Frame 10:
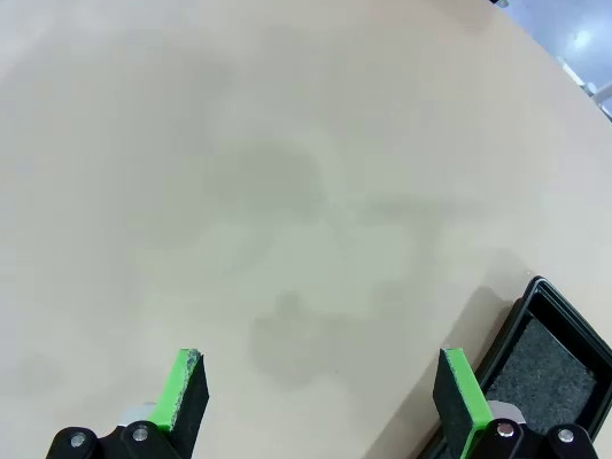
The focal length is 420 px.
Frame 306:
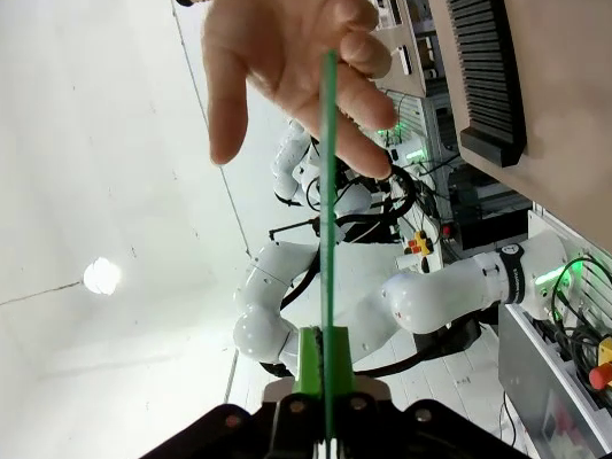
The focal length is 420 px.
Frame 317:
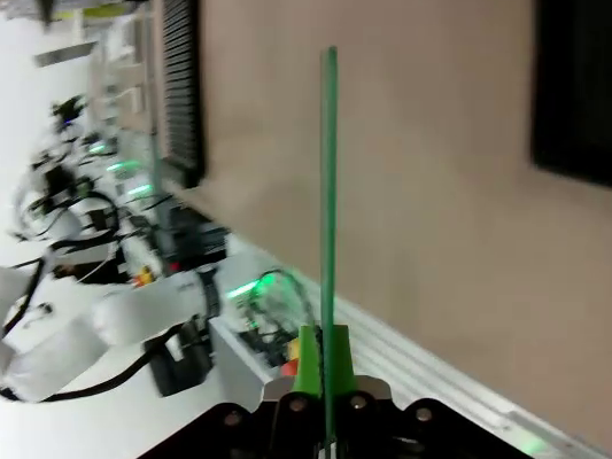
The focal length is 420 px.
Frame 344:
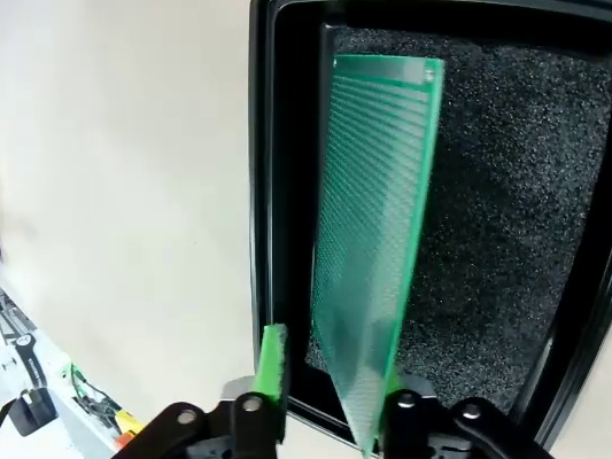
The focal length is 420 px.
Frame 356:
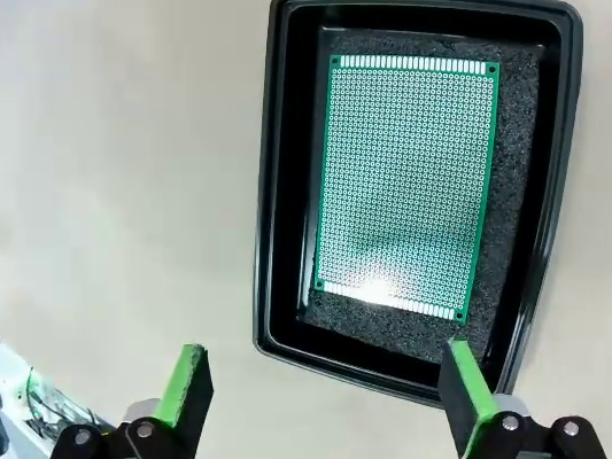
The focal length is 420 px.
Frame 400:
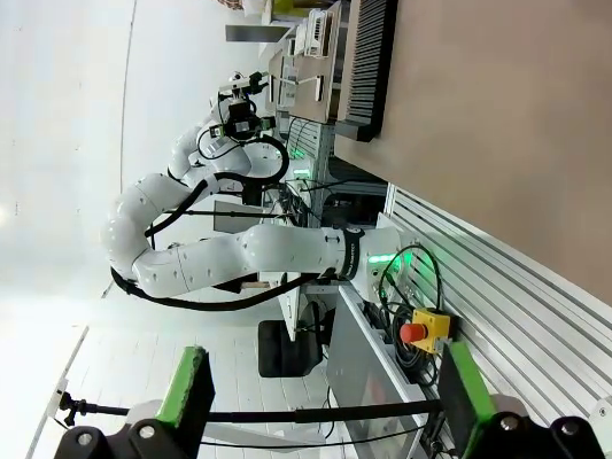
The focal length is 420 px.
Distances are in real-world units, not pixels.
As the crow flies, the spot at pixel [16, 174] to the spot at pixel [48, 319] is 202.9 cm.
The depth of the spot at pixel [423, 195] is 63.3 cm.
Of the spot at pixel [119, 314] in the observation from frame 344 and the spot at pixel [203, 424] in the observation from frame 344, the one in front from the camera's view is the spot at pixel [203, 424] in the observation from frame 344.
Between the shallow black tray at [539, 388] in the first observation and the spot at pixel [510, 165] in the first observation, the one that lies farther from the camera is the spot at pixel [510, 165] in the first observation.
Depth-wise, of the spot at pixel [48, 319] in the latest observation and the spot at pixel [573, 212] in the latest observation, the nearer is the spot at pixel [573, 212] in the latest observation.
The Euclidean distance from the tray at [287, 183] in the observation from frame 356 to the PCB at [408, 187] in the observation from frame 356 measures 6.0 cm.
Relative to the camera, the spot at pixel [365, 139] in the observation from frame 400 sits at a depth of 81.1 cm.
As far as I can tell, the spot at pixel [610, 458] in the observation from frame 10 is 26.8 cm from the camera.
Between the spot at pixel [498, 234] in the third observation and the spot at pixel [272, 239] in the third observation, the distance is 35.5 cm.
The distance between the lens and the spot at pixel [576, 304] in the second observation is 72.5 cm.
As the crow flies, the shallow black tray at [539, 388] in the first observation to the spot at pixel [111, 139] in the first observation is 35.0 cm.
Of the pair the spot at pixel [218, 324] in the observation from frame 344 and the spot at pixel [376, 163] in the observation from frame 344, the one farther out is the spot at pixel [218, 324] in the observation from frame 344.
